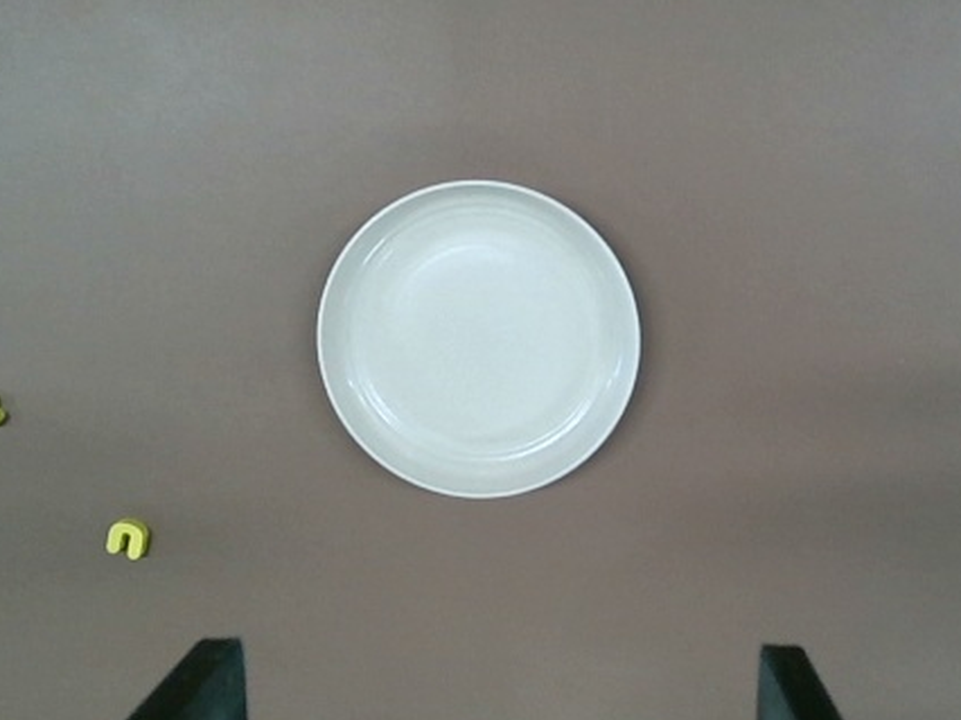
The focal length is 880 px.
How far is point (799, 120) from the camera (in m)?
0.534
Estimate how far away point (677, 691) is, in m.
0.606
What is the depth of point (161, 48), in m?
0.530
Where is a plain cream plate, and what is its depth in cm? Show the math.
Position in the image: (481, 337)
Edges: (316, 339), (641, 339)
Apparent size = 641 - 316 = 325 px
True size: about 20.0 cm
Depth = focal length * true size / apparent size = 880 * 20.0 / 325 = 54.2 cm
